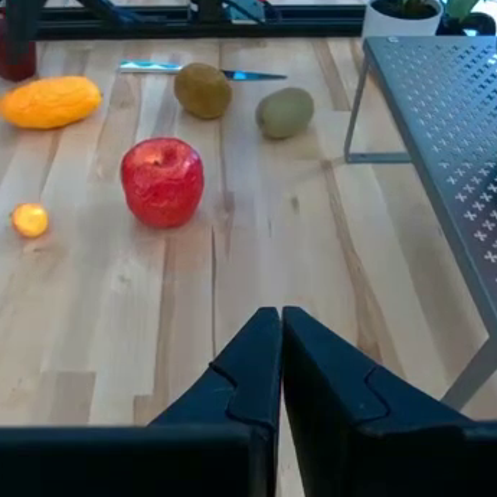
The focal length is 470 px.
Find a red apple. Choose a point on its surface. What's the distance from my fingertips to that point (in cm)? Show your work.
Where the fingertips would meet: at (290, 332), depth: about 10.9 cm
Red apple: at (163, 179), depth: about 39.8 cm
Forward = object depth - fingertip depth = 39.8 - 10.9 = 28.9 cm
Right of the fingertips: about -8.0 cm
Down from the fingertips: about -8.0 cm
Distance = sqrt(forward^2 + right^2 + down^2) = sqrt(28.9^2 + (-8.0)^2 + (-8.0)^2) = 31.0 cm
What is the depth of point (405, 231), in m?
0.450
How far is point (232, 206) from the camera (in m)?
0.469
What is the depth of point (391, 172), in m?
0.508
